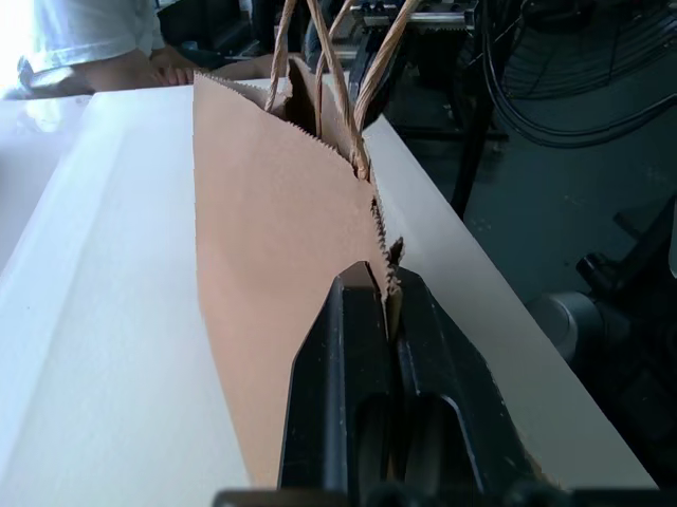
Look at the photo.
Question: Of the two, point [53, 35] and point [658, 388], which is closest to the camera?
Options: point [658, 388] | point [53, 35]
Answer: point [658, 388]

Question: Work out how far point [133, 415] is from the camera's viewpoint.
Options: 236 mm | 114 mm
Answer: 236 mm

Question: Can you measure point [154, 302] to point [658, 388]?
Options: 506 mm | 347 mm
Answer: 506 mm

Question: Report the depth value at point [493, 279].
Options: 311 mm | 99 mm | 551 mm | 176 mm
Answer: 311 mm

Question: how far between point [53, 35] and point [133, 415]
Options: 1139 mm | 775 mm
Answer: 775 mm

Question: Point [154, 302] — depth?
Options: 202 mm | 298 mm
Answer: 298 mm

